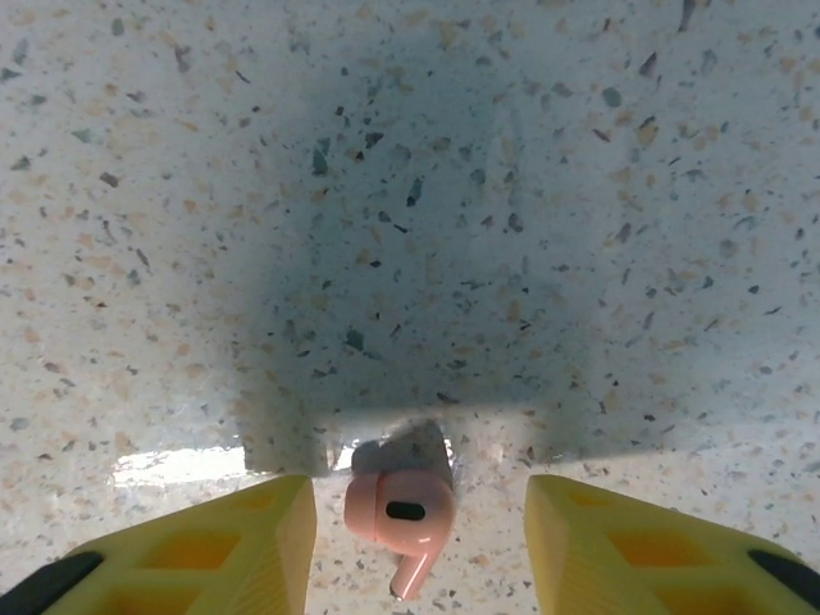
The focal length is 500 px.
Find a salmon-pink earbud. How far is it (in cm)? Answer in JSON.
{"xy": [401, 511], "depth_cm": 8.9}
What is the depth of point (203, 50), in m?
0.08
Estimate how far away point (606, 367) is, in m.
0.10
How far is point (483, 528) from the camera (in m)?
0.11
